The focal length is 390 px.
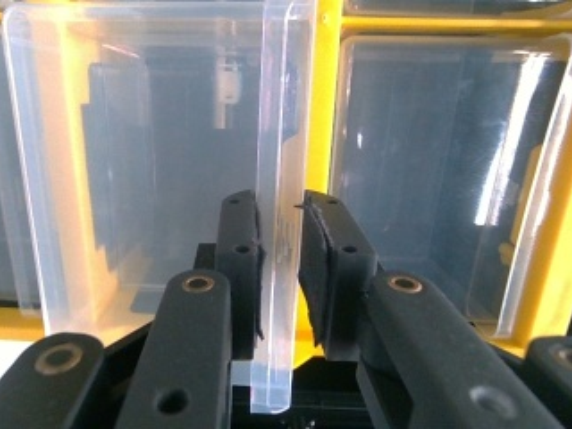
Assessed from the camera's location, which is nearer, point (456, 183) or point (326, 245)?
point (326, 245)

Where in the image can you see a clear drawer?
[156, 161]

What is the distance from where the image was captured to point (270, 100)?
9.6cm

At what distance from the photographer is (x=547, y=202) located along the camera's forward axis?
15.1cm

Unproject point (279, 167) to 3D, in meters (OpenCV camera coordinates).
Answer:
(-0.002, -0.012, 0.101)

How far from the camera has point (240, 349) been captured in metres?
0.08

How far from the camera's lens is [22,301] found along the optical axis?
15.4 cm

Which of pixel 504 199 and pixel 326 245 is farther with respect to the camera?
pixel 504 199

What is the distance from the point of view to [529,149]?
6.09 inches

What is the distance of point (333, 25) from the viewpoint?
0.13 metres

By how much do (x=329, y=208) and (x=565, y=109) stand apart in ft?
0.33

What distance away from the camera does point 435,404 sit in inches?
2.08

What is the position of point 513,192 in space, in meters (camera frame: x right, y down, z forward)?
(0.089, -0.009, 0.161)

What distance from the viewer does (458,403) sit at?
0.165 ft

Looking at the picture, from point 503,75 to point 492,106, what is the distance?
1.1 cm

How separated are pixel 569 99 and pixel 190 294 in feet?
0.47

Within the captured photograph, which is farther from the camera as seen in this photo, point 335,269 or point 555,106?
point 555,106

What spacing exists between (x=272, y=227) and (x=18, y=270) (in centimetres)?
11.3
